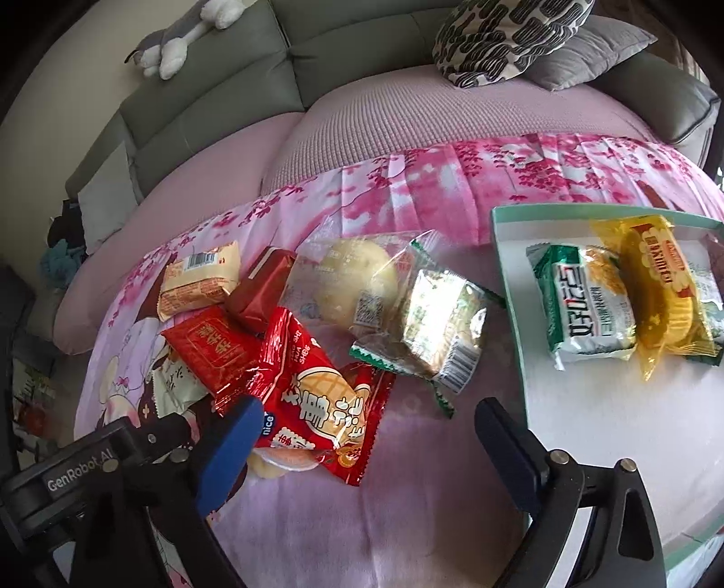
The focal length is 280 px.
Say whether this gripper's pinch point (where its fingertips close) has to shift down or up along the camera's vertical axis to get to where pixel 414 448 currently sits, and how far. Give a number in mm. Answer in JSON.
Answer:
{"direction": "down", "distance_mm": 31}

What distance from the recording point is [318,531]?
0.400 ft

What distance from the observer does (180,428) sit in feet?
0.416

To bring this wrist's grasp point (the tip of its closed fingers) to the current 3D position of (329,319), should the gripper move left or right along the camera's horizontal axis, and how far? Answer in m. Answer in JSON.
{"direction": "left", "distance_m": 0.022}

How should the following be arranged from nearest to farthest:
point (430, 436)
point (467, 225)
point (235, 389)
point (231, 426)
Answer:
point (231, 426) → point (430, 436) → point (235, 389) → point (467, 225)

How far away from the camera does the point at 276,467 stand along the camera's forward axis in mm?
147

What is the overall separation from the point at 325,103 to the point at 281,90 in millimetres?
275

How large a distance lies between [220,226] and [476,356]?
1.107 feet

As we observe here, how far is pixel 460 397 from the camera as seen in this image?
0.454ft

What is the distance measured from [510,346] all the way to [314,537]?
0.157 m

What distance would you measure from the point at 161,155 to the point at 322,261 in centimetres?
110.0

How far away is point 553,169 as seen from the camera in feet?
0.650

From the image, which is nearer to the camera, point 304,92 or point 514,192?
point 514,192

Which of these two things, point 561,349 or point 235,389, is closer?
point 561,349

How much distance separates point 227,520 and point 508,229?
0.906 ft

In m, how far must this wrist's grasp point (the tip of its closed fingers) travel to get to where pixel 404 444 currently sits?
0.035

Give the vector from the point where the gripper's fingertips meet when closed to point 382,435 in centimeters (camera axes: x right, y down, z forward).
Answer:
(0.7, 2.6, 1.1)

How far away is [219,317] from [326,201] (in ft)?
0.503

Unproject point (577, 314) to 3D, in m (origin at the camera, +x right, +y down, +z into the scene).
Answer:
(0.104, -0.002, 0.109)

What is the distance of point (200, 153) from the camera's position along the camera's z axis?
0.681m

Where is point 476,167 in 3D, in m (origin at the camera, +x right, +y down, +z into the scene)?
(0.106, -0.148, 0.227)

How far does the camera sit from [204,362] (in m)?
0.170

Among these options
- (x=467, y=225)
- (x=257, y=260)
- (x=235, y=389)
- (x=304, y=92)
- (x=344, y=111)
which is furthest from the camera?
(x=304, y=92)

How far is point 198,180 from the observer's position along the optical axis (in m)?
0.512

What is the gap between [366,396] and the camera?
14.4cm

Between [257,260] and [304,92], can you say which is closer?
[257,260]

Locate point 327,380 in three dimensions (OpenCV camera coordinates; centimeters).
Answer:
(-1.7, 2.7, 11.8)
